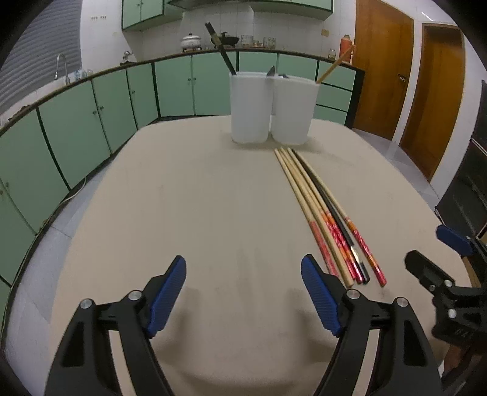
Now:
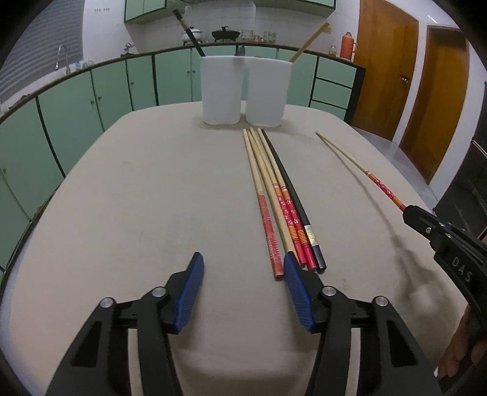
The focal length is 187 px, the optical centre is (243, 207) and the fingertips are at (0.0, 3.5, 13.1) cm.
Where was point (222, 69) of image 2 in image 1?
[253, 89]
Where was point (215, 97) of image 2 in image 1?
[245, 116]
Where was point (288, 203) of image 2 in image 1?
[334, 227]
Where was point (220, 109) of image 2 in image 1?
[250, 129]
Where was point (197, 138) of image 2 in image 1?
[228, 157]
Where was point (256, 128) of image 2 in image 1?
[286, 148]
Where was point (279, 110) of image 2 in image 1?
[305, 128]
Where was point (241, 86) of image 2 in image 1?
[271, 106]
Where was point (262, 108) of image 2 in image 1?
[289, 127]
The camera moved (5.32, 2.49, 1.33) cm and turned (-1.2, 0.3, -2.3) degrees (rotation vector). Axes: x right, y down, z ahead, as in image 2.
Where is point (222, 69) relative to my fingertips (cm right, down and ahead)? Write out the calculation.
Match in image 1: (253, 89)
Lens distortion: too large to triangulate
Estimated depth ≈ 21.9 cm
Right of the camera ≈ -3.2 cm
Down from the camera ≈ -20.4 cm
From the fingertips = (right, down, depth) - fingertips = (-3.2, -20.4, 21.9) - (0.0, 3.5, 13.1) = (-3.2, -23.9, 8.8) cm
If I closed now, would that point be between the fingertips? no
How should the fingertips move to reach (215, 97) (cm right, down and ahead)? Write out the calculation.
Match in image 1: (245, 116)
Lens distortion: too large to triangulate
Estimated depth ≈ 25.6 cm
Right of the camera ≈ -4.5 cm
Down from the camera ≈ -17.4 cm
From the fingertips = (right, down, depth) - fingertips = (-4.5, -17.4, 25.6) - (0.0, 3.5, 13.1) = (-4.5, -20.9, 12.5) cm
If I closed now, would that point be between the fingertips? no
